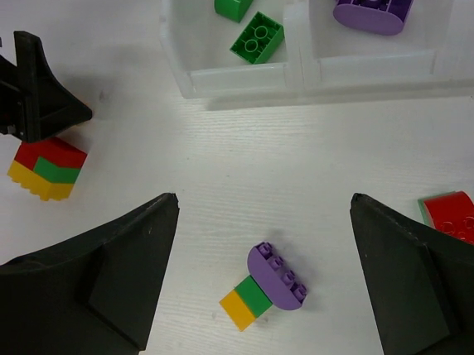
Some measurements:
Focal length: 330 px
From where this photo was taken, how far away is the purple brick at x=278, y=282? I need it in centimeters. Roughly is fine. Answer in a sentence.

The purple brick at x=278, y=282 has a depth from the camera of 28 cm.

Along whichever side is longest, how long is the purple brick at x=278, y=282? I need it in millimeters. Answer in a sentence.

The true length of the purple brick at x=278, y=282, not its pixel size, is 61 mm.

